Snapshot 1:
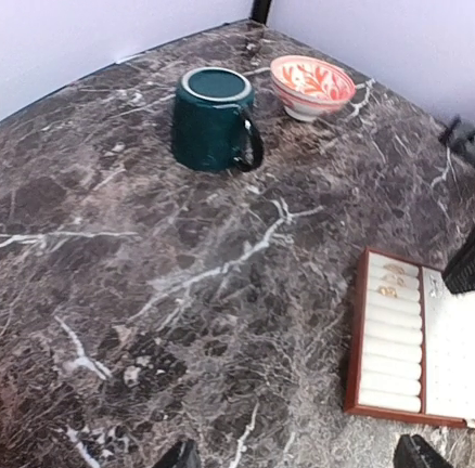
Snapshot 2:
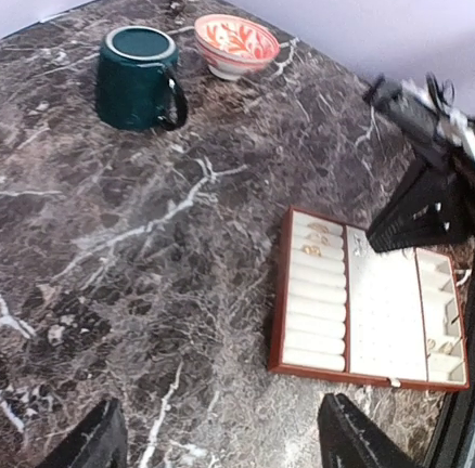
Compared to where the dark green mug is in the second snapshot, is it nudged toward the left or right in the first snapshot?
right
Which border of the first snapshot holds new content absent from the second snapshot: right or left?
left
